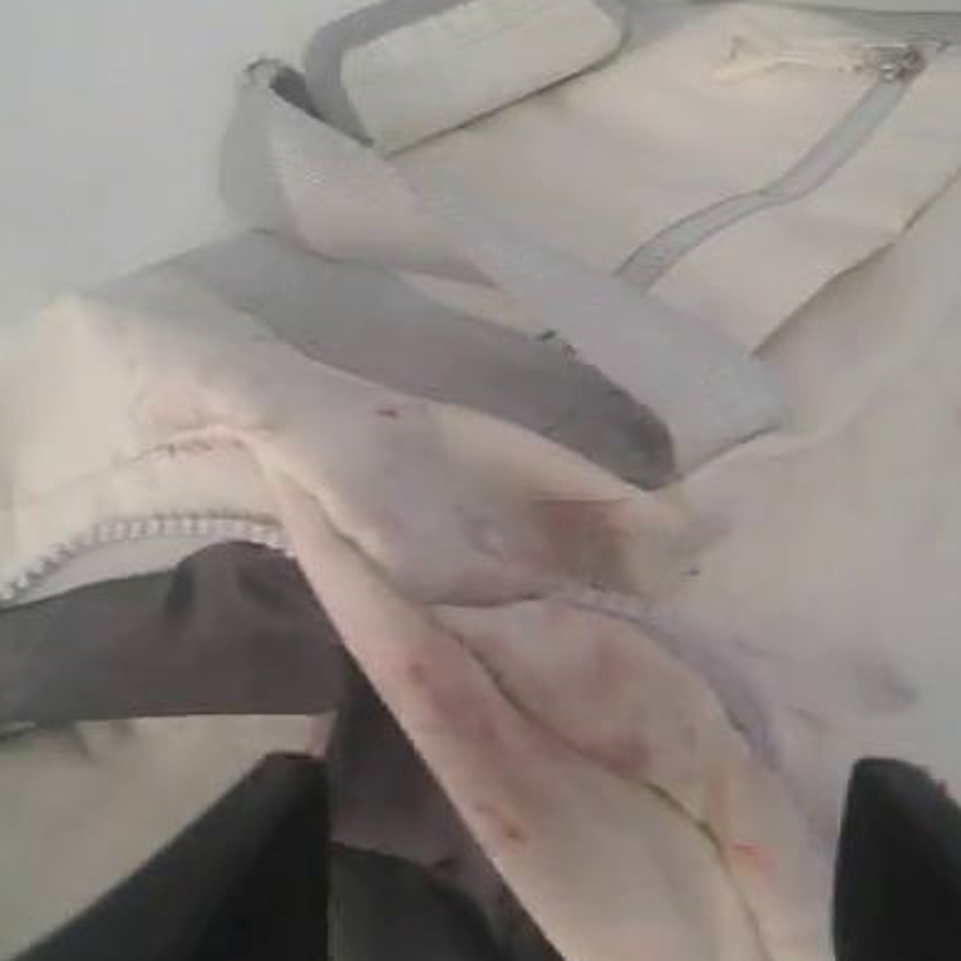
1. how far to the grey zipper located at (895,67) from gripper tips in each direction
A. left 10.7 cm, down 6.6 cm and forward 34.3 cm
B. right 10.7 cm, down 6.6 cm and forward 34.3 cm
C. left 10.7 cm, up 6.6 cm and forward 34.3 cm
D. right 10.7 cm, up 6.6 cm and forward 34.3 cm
D.
